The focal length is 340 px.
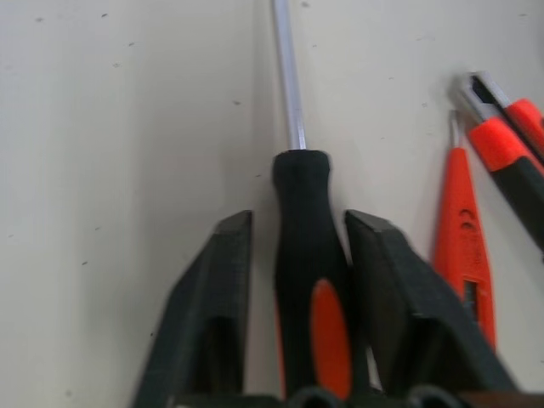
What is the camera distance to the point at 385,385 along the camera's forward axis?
75 millimetres

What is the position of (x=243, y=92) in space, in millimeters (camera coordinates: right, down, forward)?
(-10, -39, 116)

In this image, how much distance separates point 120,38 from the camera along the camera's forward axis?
114 millimetres

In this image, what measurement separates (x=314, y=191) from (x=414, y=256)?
3.3 centimetres

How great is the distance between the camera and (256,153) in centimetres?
11.2

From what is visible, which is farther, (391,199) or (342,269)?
(391,199)

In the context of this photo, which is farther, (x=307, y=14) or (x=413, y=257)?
(x=307, y=14)

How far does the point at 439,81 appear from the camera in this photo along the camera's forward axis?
136 millimetres

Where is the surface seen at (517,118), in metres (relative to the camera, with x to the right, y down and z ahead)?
(0.094, -0.033, 0.128)

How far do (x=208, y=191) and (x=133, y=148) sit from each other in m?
0.028

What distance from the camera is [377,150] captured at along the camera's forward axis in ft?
0.395

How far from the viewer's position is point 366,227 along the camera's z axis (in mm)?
91

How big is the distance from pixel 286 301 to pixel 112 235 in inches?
2.16

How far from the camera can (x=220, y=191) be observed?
4.24 inches

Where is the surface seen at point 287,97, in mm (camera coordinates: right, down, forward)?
(5, -37, 115)

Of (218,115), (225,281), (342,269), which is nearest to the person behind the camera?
(225,281)

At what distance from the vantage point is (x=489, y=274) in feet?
0.352

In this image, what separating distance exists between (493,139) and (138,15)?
13.6cm

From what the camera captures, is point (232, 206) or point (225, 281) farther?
point (232, 206)

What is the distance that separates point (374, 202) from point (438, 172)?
0.100 feet

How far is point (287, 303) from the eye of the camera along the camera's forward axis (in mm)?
89

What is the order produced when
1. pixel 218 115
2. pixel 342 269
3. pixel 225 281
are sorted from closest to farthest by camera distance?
pixel 225 281, pixel 342 269, pixel 218 115

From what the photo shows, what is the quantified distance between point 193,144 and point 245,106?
0.073ft
